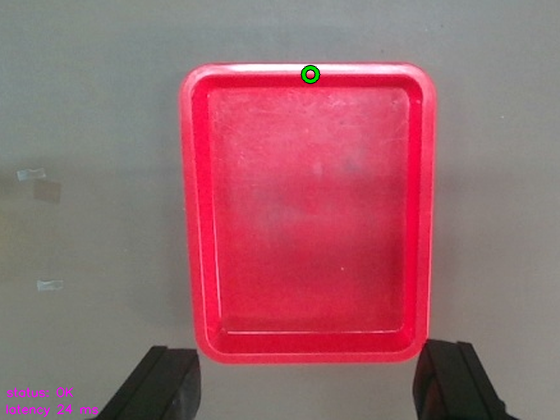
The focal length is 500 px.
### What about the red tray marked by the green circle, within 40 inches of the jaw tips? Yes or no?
Yes.

